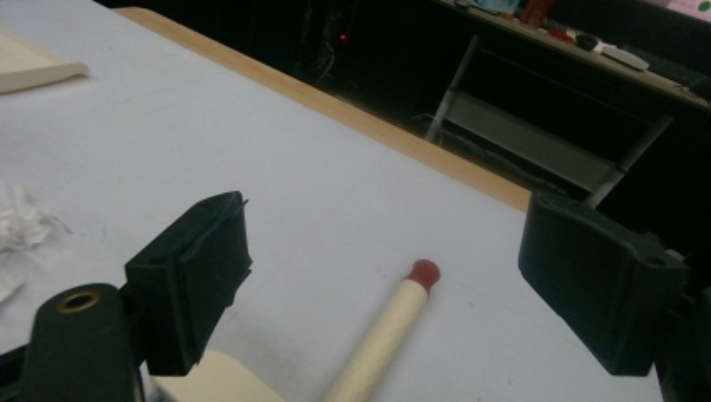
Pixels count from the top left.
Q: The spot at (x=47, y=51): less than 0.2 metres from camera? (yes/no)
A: no
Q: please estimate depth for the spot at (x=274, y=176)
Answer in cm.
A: 33.4 centimetres
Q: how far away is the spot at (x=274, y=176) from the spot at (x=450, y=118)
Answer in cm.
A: 150.4 centimetres
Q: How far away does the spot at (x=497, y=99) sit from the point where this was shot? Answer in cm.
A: 156.4 centimetres
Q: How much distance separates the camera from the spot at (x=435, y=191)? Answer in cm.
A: 38.6 centimetres
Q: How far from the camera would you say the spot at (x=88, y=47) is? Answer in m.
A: 0.423 metres
